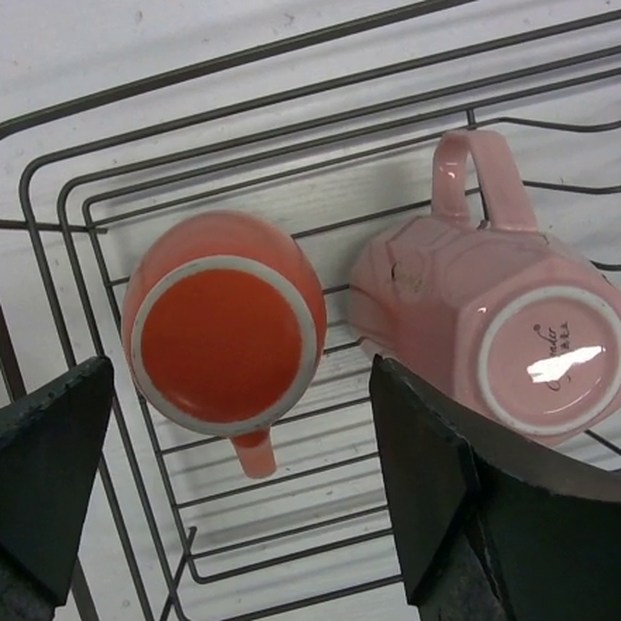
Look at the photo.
Measured along the approach axis, the fingertips are short of the pink cup seen at (499, 325) by 0.027 meters.
The approach depth from the fingertips to the orange cup seen at (224, 325) is about 0.029 meters.
With the gripper as reference, the pink cup seen at (499, 325) sits to the right.
The side-to-side move that centers the gripper on the orange cup seen at (224, 325) is 0.005 meters left.
